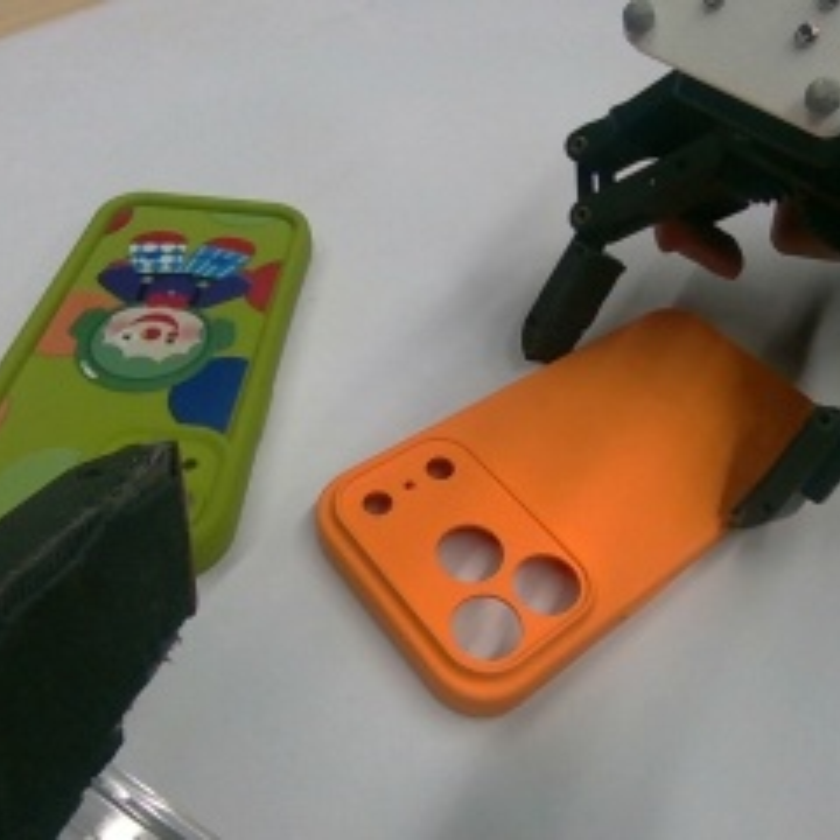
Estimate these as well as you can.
**Locate the green phone case and estimate the distance from the camera (m).**
(x=124, y=376), 0.220 metres

**Find an orange phone case and give the pixel.**
(x=572, y=474)

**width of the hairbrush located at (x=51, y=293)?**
I can't tell, because I don't see any hairbrush.

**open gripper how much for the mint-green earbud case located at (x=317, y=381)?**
The camera can't see the mint-green earbud case from here.

